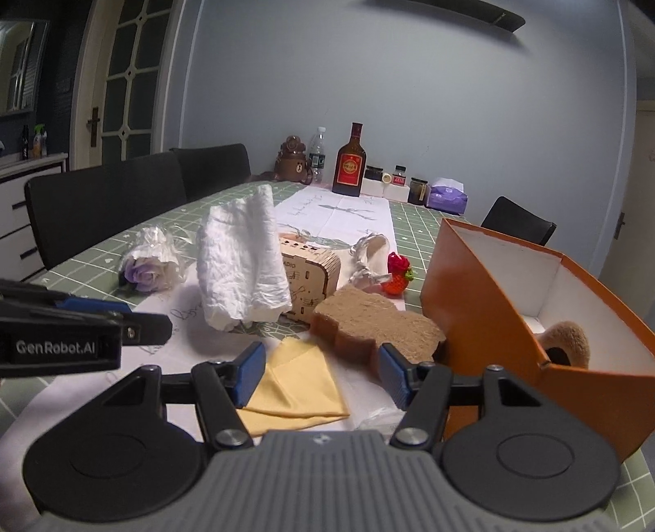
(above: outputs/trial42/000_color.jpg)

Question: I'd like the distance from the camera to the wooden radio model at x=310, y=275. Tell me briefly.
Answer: The depth is 28.4 centimeters.

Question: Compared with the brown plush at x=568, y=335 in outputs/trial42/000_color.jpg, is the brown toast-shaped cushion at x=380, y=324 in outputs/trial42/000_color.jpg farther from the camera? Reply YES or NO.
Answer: YES

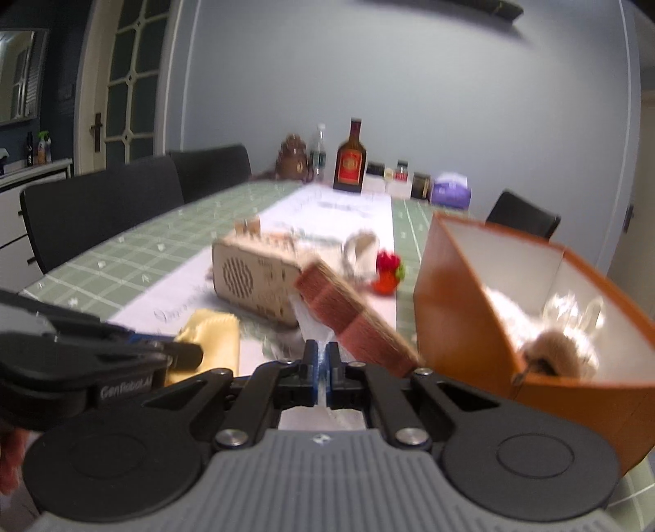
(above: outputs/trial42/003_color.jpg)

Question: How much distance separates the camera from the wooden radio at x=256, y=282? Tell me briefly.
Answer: 29.2 centimeters from the camera.

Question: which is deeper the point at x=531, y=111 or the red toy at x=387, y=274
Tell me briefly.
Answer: The point at x=531, y=111 is deeper.

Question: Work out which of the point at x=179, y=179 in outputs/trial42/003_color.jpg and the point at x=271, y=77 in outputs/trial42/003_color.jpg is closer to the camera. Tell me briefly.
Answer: The point at x=179, y=179 in outputs/trial42/003_color.jpg is closer to the camera.

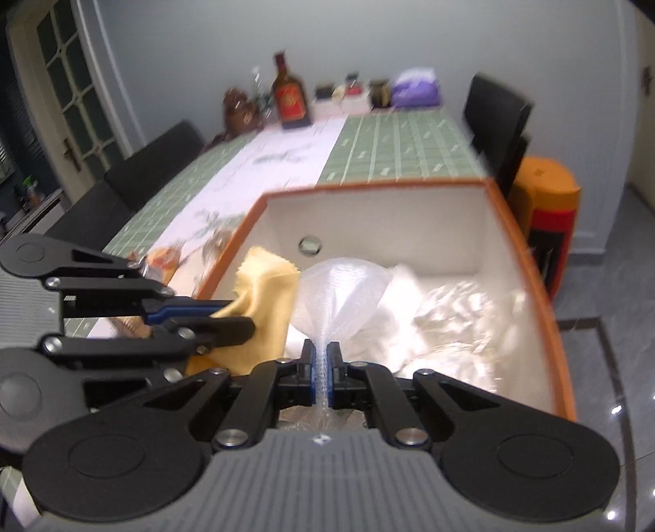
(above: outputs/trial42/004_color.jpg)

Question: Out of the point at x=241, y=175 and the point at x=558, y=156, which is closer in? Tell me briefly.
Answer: The point at x=241, y=175, I think.

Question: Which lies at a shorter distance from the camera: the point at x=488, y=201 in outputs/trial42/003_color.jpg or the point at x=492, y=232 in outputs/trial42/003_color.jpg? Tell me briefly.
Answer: The nearer one is the point at x=492, y=232 in outputs/trial42/003_color.jpg.

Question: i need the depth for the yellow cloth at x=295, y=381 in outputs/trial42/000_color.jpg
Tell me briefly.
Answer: 23.4 centimeters from the camera.

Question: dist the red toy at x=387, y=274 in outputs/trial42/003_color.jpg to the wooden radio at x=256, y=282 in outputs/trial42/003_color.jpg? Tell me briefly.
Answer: 15.8 centimeters or so.

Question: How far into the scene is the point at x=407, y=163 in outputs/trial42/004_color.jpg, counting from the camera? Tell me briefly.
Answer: I'd say 51.0 centimeters.

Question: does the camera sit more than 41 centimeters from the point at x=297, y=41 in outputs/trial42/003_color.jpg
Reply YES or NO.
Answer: YES

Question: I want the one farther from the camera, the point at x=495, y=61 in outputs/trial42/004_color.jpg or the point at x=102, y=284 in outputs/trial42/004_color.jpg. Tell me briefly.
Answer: Looks like the point at x=495, y=61 in outputs/trial42/004_color.jpg.

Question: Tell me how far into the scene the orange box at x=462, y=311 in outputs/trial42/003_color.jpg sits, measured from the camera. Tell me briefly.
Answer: The orange box at x=462, y=311 in outputs/trial42/003_color.jpg sits about 18.3 centimeters away.

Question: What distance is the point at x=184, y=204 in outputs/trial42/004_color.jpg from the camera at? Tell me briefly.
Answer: About 60.4 centimeters from the camera.

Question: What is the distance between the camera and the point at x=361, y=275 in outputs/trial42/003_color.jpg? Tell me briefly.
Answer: The depth is 32.6 centimeters.

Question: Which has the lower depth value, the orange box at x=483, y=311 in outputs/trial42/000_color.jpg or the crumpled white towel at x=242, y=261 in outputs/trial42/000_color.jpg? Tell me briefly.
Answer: The orange box is nearer.

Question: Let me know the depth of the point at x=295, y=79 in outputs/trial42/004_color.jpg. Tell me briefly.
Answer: I'd estimate 73.1 centimeters.

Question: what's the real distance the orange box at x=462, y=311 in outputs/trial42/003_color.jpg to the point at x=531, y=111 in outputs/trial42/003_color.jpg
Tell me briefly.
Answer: About 116.2 centimeters.

